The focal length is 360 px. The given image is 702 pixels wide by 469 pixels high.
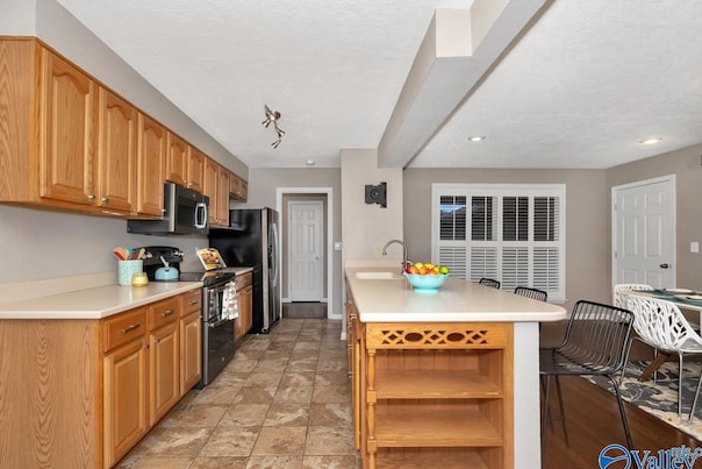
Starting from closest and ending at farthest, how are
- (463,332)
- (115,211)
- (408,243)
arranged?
(463,332) < (115,211) < (408,243)

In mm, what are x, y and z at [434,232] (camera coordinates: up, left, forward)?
(34, -1256, 5537)

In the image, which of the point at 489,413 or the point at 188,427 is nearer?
the point at 489,413

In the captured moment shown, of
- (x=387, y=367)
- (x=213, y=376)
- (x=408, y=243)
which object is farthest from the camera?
(x=408, y=243)

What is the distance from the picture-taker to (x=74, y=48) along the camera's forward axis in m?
1.92

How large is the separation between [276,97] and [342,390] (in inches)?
94.2

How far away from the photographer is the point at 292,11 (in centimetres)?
183

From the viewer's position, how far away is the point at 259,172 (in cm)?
555

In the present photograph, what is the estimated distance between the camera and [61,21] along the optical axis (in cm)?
183

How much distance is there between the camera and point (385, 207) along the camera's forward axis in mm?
4443

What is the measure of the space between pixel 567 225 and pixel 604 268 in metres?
0.85

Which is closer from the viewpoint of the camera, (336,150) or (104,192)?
(104,192)

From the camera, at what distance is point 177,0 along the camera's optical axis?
5.76ft

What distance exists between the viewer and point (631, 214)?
199 inches

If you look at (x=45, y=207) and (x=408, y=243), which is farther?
(x=408, y=243)

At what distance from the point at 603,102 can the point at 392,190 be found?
221 centimetres

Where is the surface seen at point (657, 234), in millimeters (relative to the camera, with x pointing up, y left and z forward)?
(-1, -3841, 4617)

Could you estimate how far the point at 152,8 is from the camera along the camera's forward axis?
1818mm

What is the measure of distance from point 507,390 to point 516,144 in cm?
342

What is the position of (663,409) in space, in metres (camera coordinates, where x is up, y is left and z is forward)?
(-1.23, -2.19, 2.57)

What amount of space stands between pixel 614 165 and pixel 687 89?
9.86 ft

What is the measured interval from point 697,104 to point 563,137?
1100 millimetres

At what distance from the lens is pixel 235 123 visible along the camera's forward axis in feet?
11.7
